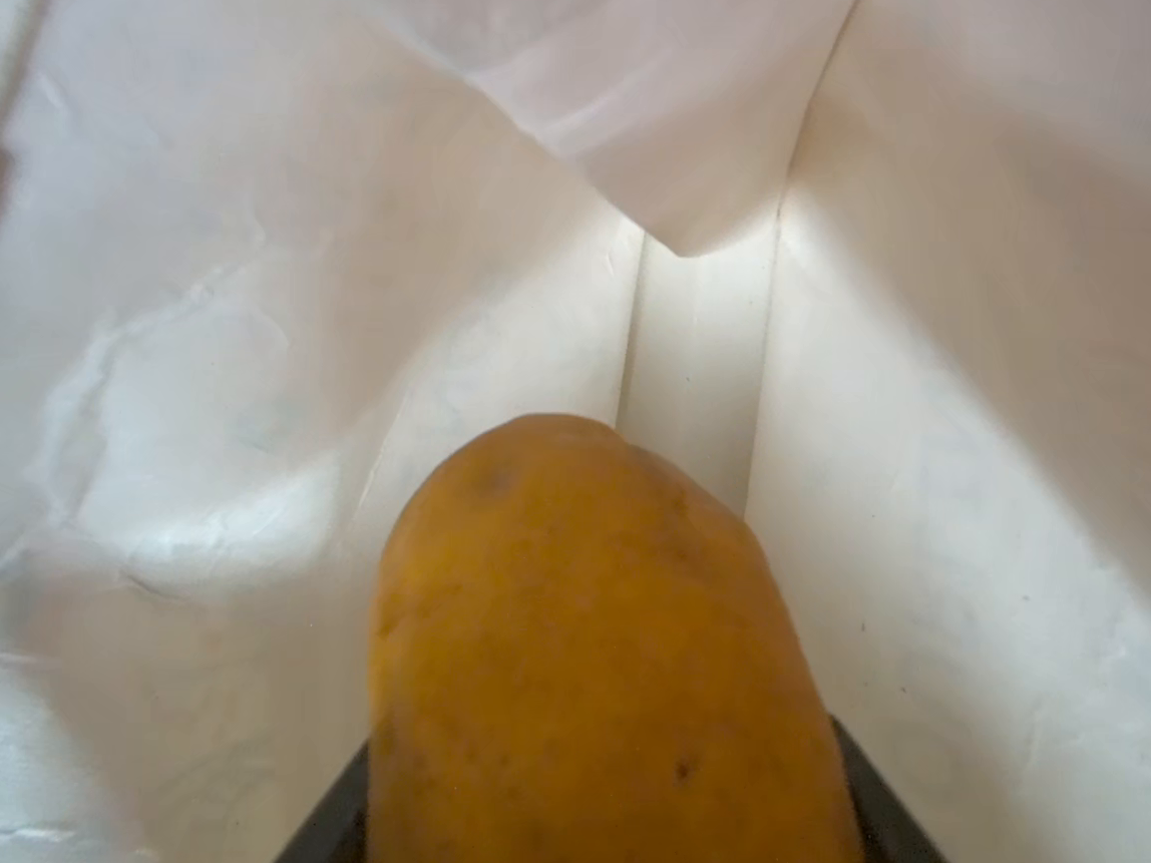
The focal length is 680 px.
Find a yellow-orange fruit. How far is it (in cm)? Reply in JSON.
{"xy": [604, 708], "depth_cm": 6.8}
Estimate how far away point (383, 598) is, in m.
0.084
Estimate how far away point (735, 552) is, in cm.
8.7
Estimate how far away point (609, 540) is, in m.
0.081
